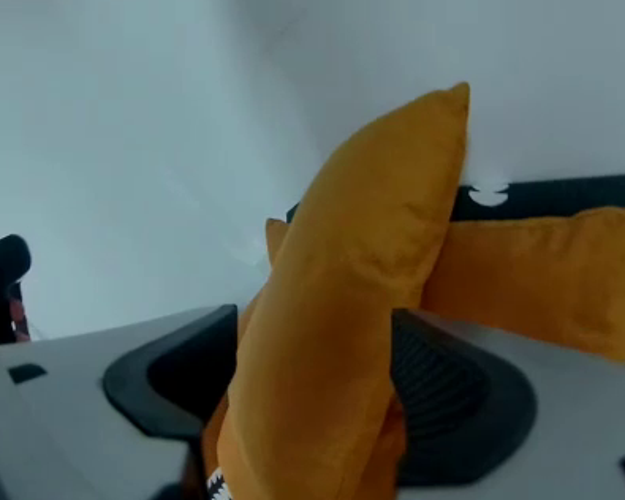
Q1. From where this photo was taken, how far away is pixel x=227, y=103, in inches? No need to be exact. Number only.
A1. 17

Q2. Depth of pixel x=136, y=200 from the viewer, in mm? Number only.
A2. 725

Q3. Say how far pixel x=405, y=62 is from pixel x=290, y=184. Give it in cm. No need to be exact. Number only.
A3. 35

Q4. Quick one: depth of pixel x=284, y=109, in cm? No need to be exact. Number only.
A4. 36

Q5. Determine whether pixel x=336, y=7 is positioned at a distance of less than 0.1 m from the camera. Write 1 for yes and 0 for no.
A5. 0

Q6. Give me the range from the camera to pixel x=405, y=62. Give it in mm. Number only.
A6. 199

